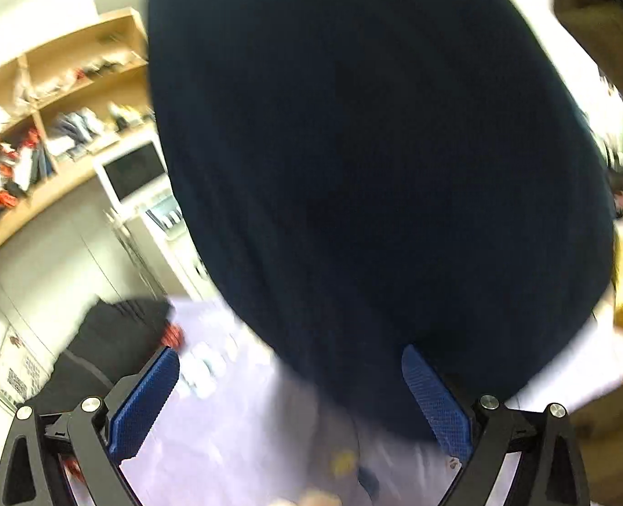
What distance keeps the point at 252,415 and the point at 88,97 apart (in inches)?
60.99

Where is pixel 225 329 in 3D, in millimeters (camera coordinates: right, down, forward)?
(-207, 186, 642)

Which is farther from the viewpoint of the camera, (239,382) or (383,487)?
(239,382)

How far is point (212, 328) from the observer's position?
0.658 m

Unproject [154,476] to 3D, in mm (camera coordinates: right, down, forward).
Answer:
(-267, 395, 313)

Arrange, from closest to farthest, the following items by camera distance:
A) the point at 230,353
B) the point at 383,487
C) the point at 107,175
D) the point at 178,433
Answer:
the point at 383,487
the point at 178,433
the point at 230,353
the point at 107,175

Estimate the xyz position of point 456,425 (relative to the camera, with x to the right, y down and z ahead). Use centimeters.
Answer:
(4.4, 5.0, 6.3)

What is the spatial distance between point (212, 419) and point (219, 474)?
118 mm

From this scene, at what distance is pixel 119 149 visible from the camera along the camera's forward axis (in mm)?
1010

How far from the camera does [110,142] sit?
1006mm

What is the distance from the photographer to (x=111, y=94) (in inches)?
39.74

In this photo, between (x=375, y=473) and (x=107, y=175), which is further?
(x=107, y=175)

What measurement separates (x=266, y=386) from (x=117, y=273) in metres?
1.361

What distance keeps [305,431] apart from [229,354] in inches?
10.46

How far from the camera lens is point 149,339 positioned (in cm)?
54.5

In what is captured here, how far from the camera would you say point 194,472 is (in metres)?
0.326

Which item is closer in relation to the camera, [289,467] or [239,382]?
[289,467]

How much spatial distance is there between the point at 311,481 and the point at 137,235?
3.744 feet

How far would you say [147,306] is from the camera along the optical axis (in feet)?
1.917

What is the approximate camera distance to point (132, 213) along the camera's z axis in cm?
98.1

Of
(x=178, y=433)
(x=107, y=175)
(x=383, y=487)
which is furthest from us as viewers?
(x=107, y=175)

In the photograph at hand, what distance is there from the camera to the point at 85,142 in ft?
2.944

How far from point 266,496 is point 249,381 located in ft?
0.775
